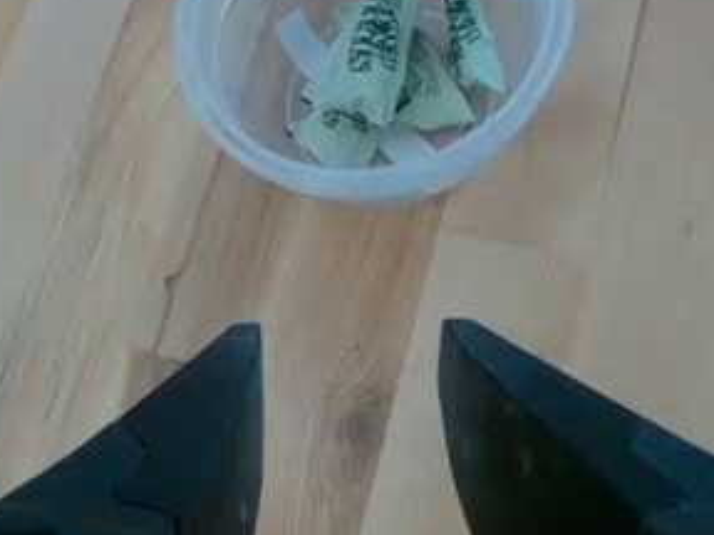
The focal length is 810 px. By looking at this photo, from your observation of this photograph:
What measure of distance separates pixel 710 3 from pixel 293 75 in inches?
5.17

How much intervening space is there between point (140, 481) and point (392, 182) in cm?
14.0

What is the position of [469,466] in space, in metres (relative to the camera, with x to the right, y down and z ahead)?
(0.013, 0.023, 0.096)

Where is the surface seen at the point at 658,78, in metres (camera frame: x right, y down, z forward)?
(0.090, -0.058, 0.248)

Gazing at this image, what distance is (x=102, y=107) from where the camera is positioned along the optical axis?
0.278m

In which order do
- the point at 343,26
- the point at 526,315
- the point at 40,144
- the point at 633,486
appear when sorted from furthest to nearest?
the point at 40,144 → the point at 343,26 → the point at 526,315 → the point at 633,486

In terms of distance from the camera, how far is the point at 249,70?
257mm

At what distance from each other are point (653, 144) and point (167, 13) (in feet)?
0.563

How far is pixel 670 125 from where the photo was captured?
0.798 ft

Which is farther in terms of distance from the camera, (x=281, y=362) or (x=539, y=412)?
(x=281, y=362)

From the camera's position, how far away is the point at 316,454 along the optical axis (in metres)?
0.234

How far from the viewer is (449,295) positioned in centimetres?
24.0

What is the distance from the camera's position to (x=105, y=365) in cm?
25.2

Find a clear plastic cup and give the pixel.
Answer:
(378,13)

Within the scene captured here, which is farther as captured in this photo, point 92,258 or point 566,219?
point 92,258

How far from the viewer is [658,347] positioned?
0.747 feet

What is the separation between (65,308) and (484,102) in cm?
15.1

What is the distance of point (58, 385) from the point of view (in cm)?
25.3
